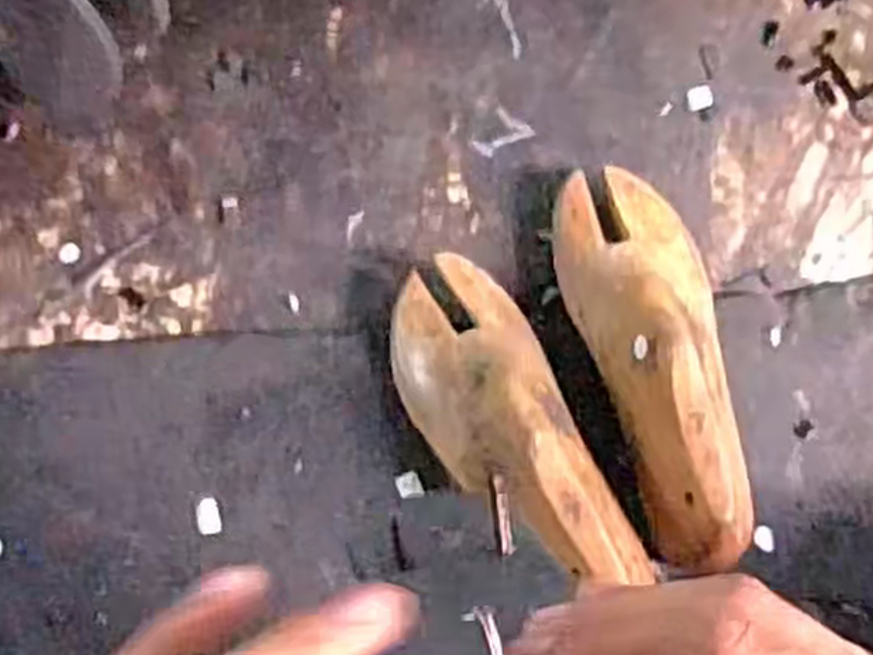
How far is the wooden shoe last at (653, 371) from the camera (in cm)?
56.5
